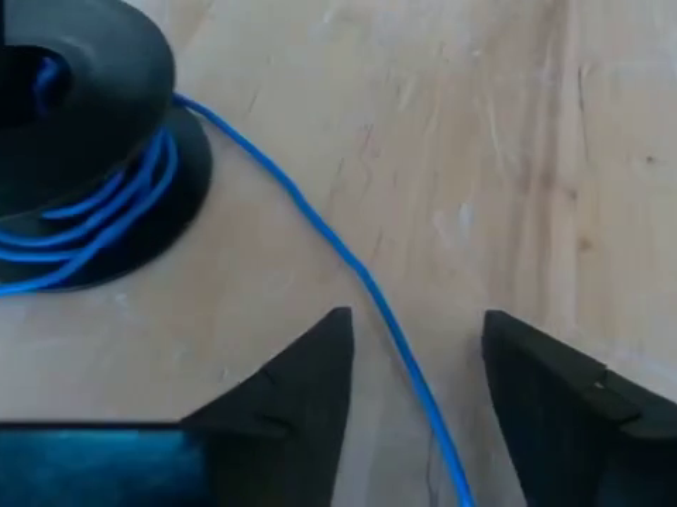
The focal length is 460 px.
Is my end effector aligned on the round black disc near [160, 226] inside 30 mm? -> no
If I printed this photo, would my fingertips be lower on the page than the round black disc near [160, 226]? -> Yes.
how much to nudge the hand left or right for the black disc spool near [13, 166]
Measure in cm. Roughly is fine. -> Close to 8 cm to the left.
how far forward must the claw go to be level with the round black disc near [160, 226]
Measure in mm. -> 13 mm along the approach axis.
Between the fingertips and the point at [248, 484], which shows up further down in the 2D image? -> The point at [248, 484] is further down in the 2D image.
